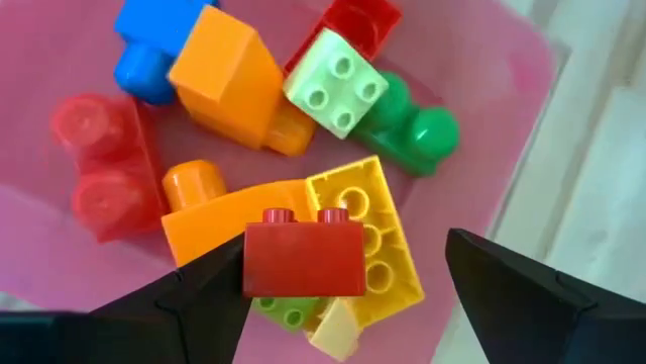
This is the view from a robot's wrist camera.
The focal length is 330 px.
Along the camera's viewing axis, pixel [450, 50] is twenty-one centimetres out.
Weighing pixel [360, 139] against pixel [385, 198] for camera distance, the nearer is pixel [385, 198].
As far as I can tell, pixel [240, 126] is fourteen centimetres from the camera.
Pixel [63, 122] is at a depth of thirteen centimetres.
Pixel [385, 198] and pixel [240, 126] sit about seven centimetres from each other.
Between pixel [241, 152] and pixel [144, 68], the greater distance from the camera belongs to pixel [241, 152].
The Euclidean distance from pixel [63, 122] to pixel [450, 50] measures twenty-one centimetres.
